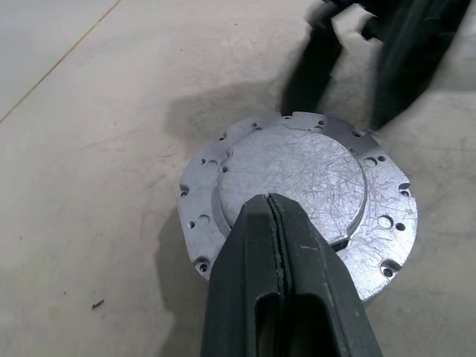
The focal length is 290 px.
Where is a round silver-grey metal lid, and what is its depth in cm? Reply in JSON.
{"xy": [308, 158], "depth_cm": 11.7}
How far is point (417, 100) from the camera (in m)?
0.115
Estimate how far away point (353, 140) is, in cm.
12.7
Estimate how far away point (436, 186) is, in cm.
14.5
